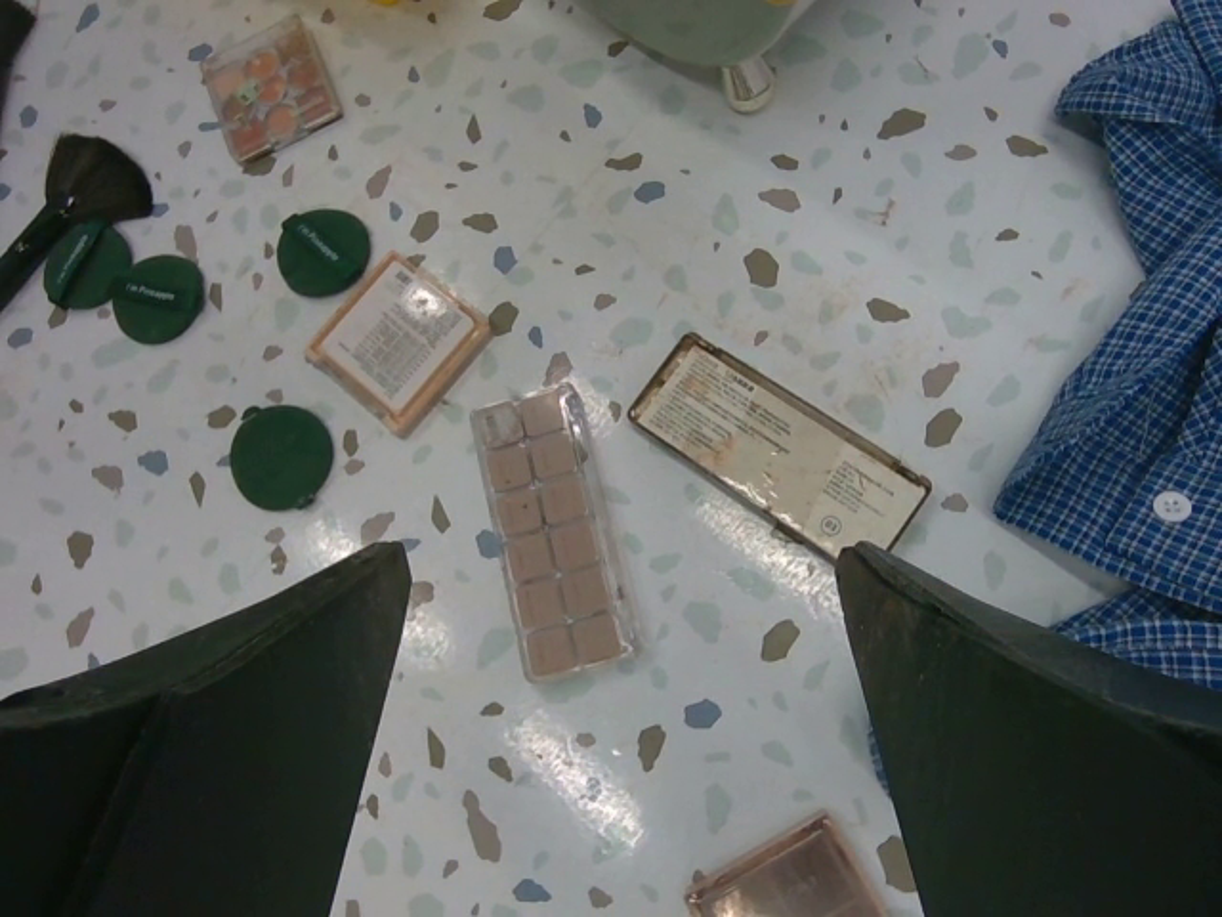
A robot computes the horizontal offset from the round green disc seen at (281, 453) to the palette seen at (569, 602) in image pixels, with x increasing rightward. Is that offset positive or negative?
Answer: positive
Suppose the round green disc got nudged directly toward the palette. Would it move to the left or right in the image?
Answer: right
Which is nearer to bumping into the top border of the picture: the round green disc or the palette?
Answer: the round green disc
